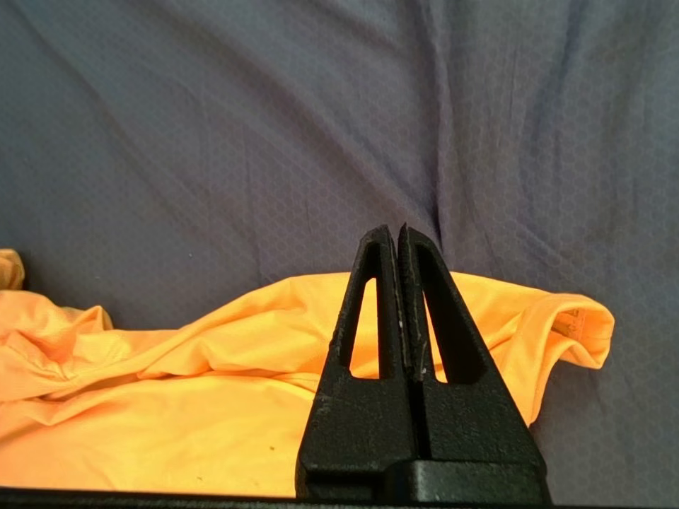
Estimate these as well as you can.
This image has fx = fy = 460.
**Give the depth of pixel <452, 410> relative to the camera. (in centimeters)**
around 8 centimetres

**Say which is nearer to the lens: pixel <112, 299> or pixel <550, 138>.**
pixel <550, 138>

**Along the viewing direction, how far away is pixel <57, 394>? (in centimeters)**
around 35 centimetres

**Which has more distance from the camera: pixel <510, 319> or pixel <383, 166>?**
pixel <383, 166>

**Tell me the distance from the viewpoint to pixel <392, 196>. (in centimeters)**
around 31 centimetres

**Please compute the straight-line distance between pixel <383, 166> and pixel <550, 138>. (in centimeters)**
around 11 centimetres

